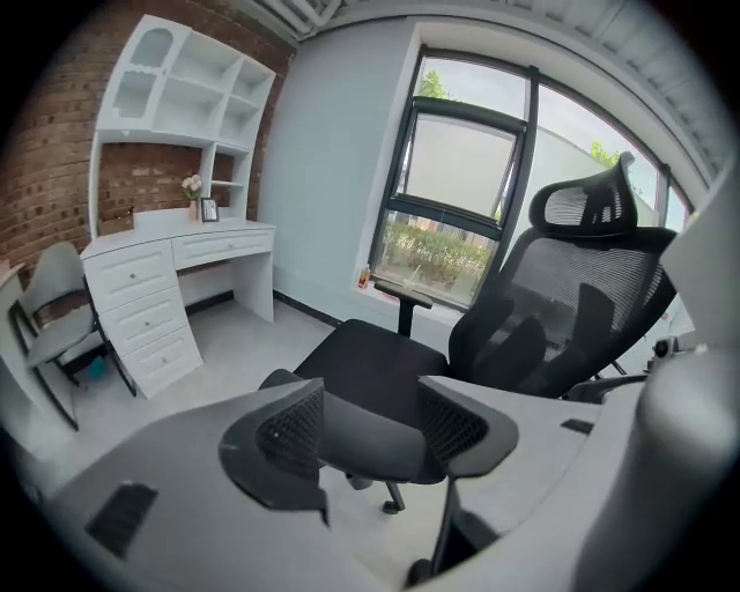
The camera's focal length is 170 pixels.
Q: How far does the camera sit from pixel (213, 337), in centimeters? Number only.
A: 101.6
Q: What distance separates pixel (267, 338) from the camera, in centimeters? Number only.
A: 118.6
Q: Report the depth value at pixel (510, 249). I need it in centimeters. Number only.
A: 106.7
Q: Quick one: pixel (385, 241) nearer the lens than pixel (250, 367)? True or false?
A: false
